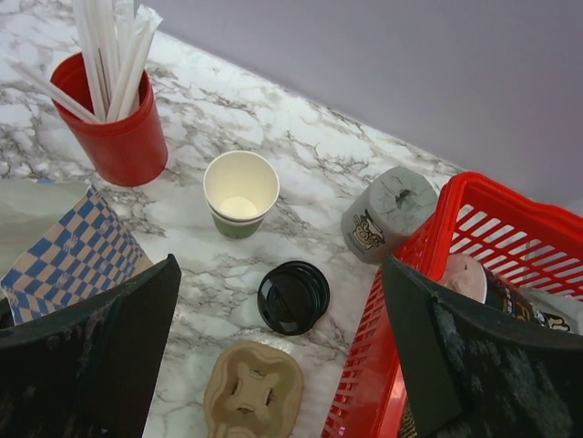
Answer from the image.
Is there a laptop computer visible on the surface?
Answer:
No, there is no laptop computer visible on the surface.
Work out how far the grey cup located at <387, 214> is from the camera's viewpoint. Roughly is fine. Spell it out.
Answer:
forty-five centimetres
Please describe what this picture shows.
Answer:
The picture shows a marble-patterned surface viewed past two dark gripper fingers, holding a red container of wrapped straws, paper cups, black lids, a molded drink carrier, a blue-and-white checkered item and a red plastic basket with items inside.
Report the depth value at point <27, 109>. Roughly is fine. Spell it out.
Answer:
fifty-three centimetres
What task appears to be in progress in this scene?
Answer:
The gripper appears to be sorting or packing takeaway drink supplies, possibly into the red basket.
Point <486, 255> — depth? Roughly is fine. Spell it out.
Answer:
forty-two centimetres
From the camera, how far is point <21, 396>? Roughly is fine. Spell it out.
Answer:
six centimetres
